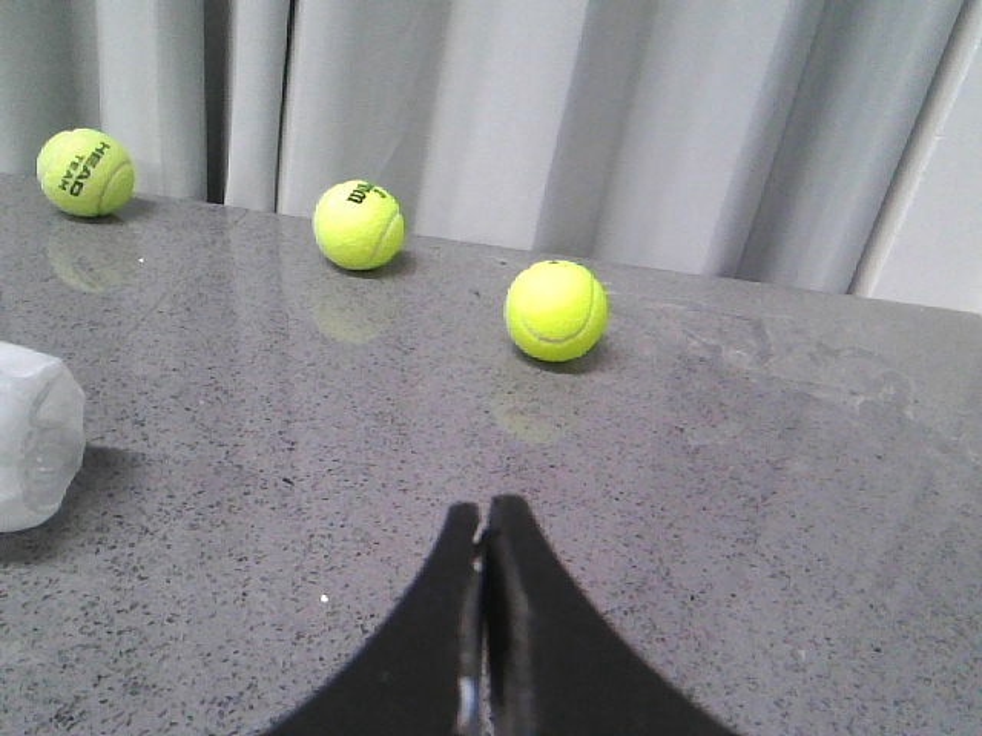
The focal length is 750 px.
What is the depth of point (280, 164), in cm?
66.4
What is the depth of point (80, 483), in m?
0.336
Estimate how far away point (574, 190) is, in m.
0.669
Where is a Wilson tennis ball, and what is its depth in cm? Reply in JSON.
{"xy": [86, 177], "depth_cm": 56.8}
